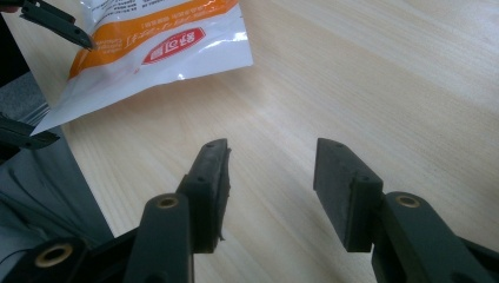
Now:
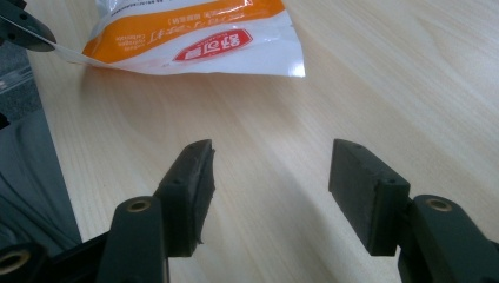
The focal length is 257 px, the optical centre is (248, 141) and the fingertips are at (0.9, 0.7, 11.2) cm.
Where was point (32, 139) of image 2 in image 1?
[45, 151]
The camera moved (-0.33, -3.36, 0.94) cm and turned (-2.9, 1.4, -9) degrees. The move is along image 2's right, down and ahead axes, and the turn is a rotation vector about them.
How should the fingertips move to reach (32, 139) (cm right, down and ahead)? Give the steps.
Same point in image 1: (45, 151)
Lens distortion: small
Corrected for the turn = (45, 151) rotated by (2.9, -1.4, 9) degrees = (36, 105)
Disparity in y = 105 - 139 = -34 px
Pixels from centre = 105 - 141 = -36 px
Depth = (focal length × move down - pixels from centre × move ahead) / disparity = (257 × (-3.36) - (-36) × 0.94) / (-34) = (-863.52 - (-33.84)) / (-34) = -829.68 / (-34) = 24.4 cm
Right of the camera ≈ -20.8 cm
Down from the camera ≈ -0.2 cm
From the fingertips = (right, down, depth) - fingertips = (-20.8, -0.2, 24.4) - (0.9, 0.7, 11.2) = (-21.7, -0.9, 13.2) cm
Would the fingertips close on that exact spot? no
